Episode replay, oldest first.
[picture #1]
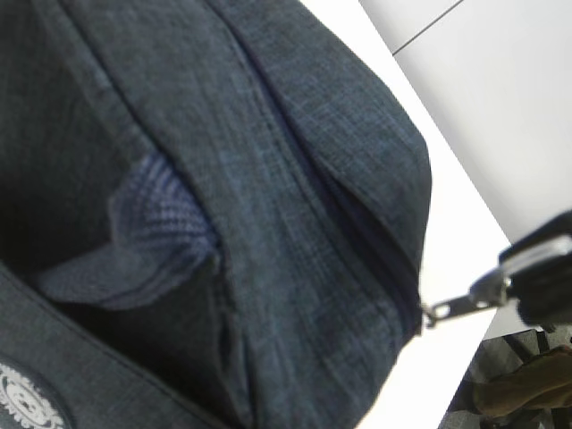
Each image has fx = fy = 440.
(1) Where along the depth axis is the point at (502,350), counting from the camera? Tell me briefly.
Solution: Somewhere near 123.7 centimeters.
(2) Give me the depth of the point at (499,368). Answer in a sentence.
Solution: The camera is 119.8 centimeters from the point at (499,368).
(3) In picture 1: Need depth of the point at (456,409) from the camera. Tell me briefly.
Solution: Close to 108.0 centimeters.
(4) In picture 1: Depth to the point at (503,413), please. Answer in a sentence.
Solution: I'd say 106.1 centimeters.
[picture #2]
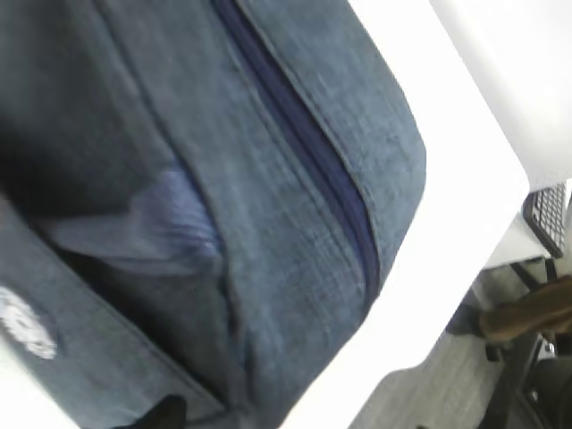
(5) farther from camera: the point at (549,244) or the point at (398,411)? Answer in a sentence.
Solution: That would be the point at (398,411).
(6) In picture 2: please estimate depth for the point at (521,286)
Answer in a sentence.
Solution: I'd say 129.0 centimeters.
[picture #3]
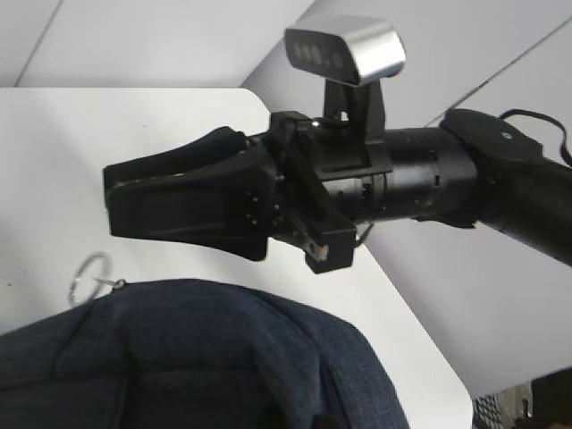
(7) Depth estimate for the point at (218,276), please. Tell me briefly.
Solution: Maybe 48.0 centimeters.
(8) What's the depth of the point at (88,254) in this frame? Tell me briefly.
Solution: 39.2 centimeters or so.
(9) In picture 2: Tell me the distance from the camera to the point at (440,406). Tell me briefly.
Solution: Roughly 105.9 centimeters from the viewpoint.
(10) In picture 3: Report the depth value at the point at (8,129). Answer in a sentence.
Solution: The point at (8,129) sits about 41.3 centimeters away.
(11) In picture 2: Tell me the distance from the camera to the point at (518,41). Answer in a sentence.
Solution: It's 53.9 centimeters away.
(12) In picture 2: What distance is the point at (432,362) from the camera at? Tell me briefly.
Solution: About 108.9 centimeters from the camera.
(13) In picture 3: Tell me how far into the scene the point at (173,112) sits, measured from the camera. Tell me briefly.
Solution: Roughly 60.2 centimeters.
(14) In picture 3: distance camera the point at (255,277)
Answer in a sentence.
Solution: The depth is 51.8 centimeters.
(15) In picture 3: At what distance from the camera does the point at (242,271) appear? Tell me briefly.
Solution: Approximately 50.8 centimeters.
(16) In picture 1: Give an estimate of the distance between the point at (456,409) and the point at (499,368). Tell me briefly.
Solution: About 20.7 centimeters.
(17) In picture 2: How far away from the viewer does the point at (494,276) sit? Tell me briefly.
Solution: About 123.4 centimeters.
